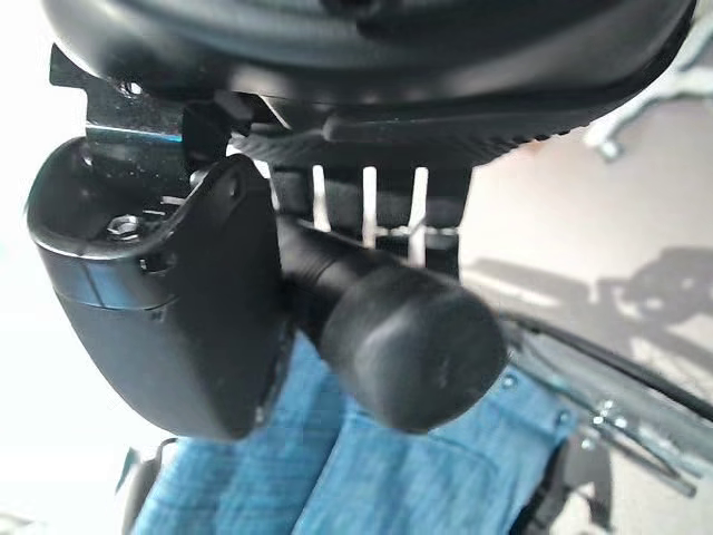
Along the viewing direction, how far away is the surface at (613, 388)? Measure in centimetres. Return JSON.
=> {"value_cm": 24.5}
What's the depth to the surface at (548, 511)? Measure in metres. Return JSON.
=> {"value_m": 0.265}
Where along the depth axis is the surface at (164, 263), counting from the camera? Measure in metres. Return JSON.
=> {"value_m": 0.053}
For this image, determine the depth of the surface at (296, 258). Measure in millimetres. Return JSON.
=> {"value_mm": 92}
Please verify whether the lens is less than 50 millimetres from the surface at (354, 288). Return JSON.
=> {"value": false}
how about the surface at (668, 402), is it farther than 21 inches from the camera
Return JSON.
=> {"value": false}
